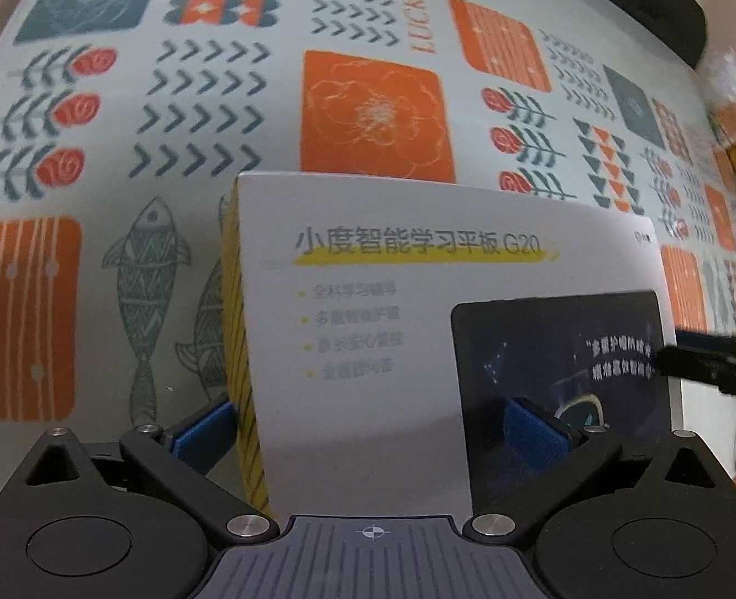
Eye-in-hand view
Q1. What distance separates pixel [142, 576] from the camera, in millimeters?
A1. 41

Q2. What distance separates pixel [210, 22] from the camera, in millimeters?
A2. 205

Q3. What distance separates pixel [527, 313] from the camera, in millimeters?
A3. 143

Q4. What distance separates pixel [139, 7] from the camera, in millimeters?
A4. 188

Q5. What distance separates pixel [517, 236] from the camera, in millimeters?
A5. 152

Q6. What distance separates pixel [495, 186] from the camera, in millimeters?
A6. 259

